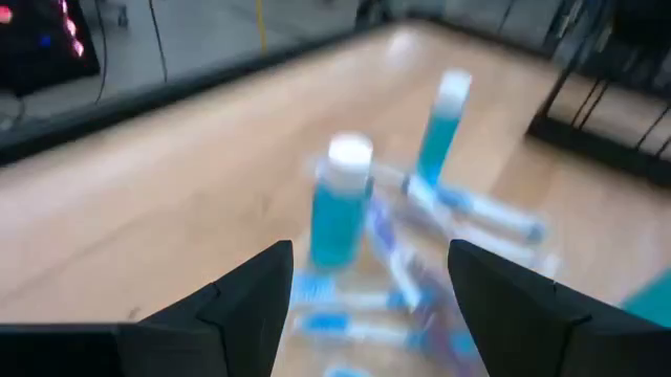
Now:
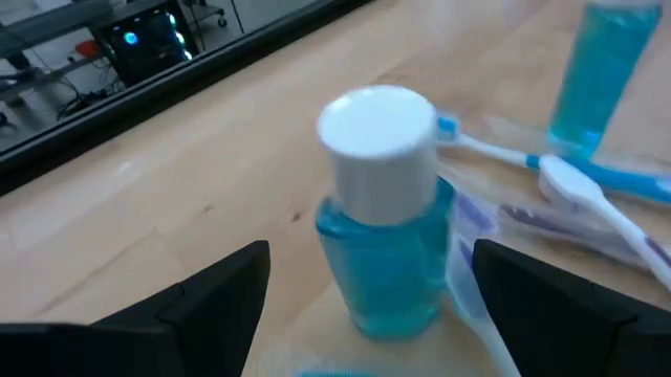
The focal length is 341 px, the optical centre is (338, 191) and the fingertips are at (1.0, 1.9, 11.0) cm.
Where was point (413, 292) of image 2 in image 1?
[348, 239]
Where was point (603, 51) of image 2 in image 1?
[438, 132]
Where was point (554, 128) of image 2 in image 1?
[419, 161]
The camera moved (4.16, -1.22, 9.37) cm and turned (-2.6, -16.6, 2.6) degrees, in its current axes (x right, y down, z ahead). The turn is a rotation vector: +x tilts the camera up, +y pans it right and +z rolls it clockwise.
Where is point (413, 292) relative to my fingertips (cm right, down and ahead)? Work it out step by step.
Same point in image 1: (348, 239)
Lens distortion: small
Corrected for the turn = (348, 239) rotated by (2.6, 16.6, -2.6) degrees = (452, 222)
Shift in y = 222 − 292 = -70 px
Pixels from centre = 222 − 191 = 31 px
Depth = (focal length × move down − pixels from centre × move ahead) ÷ shift = (341 × (-1.22) − 31 × 9.37) ÷ (-70) = (-416.02 − 290.47) ÷ (-70) = -706.49 ÷ (-70) = 10.1 cm
Right of the camera = (x − centre x) × depth ÷ focal length = (413 − 338) × 10.1 ÷ 341 = 2.2 cm
Down from the camera = (y − centre y) × depth ÷ focal length = (292 − 191) × 10.1 ÷ 341 = 3.0 cm
From the fingertips = (right, down, depth) − fingertips = (2.2, 3.0, 10.1) − (1.0, 1.9, 11.0) = (1.2, 1.1, -0.9) cm
Is that point where the fingertips would close? yes
